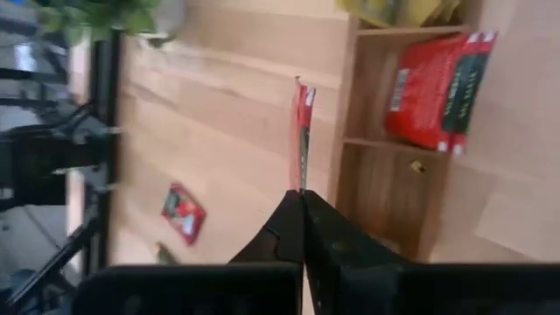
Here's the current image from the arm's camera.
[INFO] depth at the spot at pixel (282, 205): 9.0 cm
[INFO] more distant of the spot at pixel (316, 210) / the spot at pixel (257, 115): the spot at pixel (257, 115)
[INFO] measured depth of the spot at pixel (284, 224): 7.5 cm
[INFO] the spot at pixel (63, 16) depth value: 29.9 cm
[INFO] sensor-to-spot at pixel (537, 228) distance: 19.3 cm
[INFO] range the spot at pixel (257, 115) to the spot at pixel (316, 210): 24.6 cm
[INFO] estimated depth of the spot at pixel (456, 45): 16.0 cm
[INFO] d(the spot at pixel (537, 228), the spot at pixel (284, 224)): 21.3 cm
